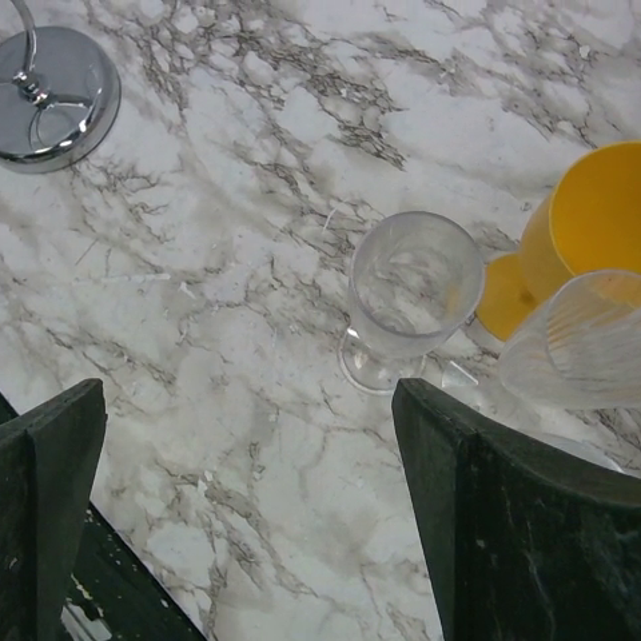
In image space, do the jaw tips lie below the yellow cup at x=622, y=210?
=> yes
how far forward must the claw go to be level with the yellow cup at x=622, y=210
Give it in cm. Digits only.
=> 13.9
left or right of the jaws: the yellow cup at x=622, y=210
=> right
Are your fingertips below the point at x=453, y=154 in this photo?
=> yes
